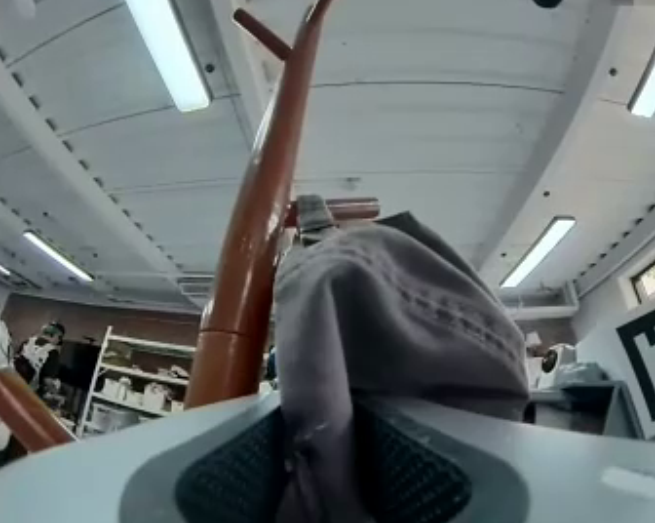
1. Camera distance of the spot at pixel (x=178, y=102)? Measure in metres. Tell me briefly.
Measured from the camera, the spot at pixel (x=178, y=102) is 1.32 meters away.
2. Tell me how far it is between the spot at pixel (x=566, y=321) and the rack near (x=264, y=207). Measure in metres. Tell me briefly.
The straight-line distance between the spot at pixel (x=566, y=321) and the rack near (x=264, y=207) is 5.45 meters.
